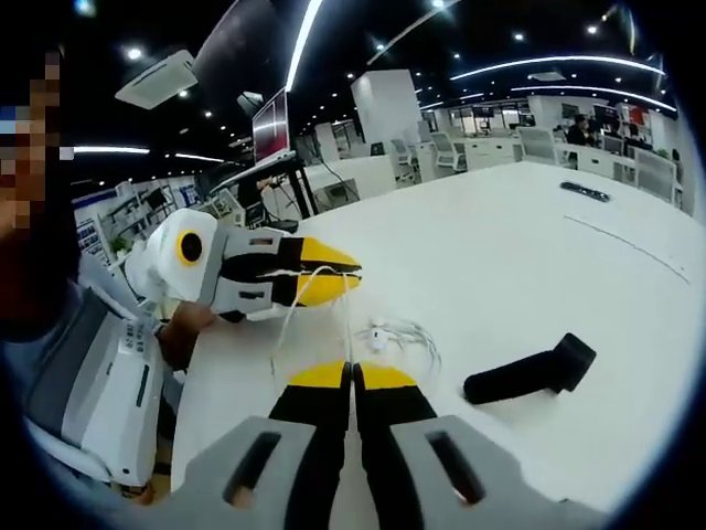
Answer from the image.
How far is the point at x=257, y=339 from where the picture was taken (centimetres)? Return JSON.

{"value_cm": 21.7}

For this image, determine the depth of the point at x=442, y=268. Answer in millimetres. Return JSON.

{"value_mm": 248}

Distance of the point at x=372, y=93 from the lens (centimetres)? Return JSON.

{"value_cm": 382.0}

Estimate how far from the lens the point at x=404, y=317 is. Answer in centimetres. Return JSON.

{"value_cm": 19.9}

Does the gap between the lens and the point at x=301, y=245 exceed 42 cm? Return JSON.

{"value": false}

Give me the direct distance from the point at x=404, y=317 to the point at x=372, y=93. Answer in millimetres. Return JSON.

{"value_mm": 5043}

